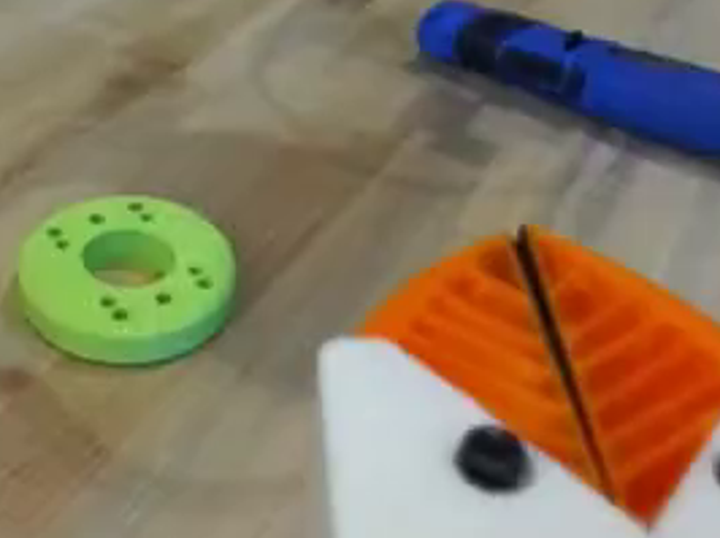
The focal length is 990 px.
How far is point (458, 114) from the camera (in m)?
0.561
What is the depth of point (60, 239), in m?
0.408
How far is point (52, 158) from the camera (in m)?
0.487
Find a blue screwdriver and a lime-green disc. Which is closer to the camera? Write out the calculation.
Blue screwdriver: at (667, 101), depth ≈ 53.0 cm
Lime-green disc: at (125, 255), depth ≈ 42.4 cm
Depths: 42.4 < 53.0
Answer: lime-green disc
